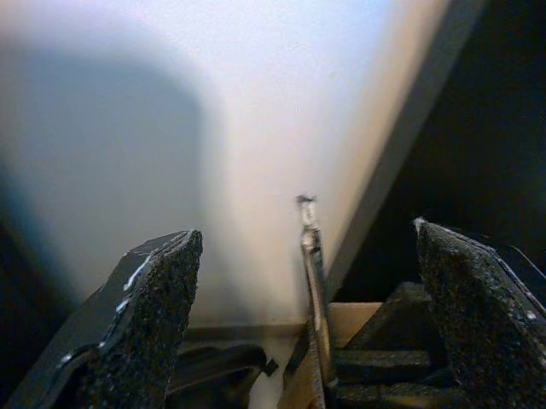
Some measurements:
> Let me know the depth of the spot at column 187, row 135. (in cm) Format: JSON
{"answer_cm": 39.6}
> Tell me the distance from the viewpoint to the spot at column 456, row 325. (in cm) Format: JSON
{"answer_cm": 8.5}
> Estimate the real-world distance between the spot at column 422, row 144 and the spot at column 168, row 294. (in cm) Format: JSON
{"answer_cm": 23.1}
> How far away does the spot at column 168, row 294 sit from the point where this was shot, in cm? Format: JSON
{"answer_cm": 8.4}
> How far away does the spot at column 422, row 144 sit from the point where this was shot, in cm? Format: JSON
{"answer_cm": 25.8}
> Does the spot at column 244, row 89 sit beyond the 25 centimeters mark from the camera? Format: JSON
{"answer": true}
